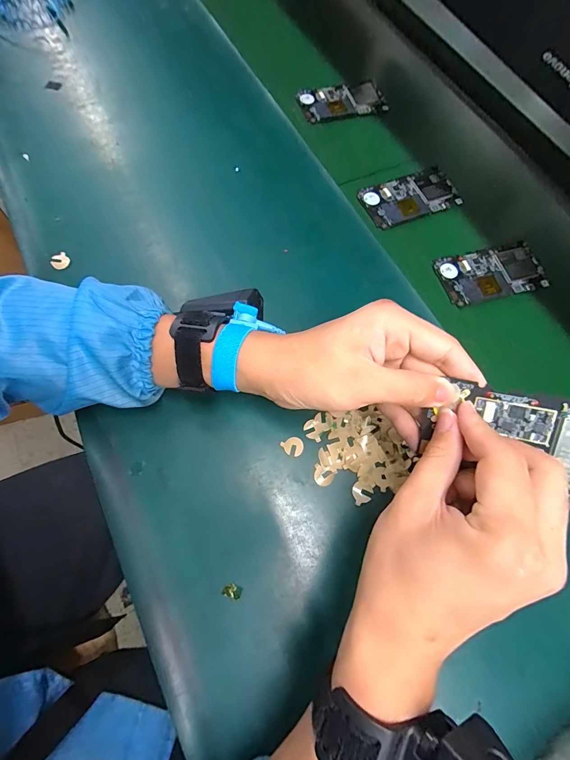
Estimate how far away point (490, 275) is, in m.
0.397
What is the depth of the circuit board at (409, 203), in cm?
43.9
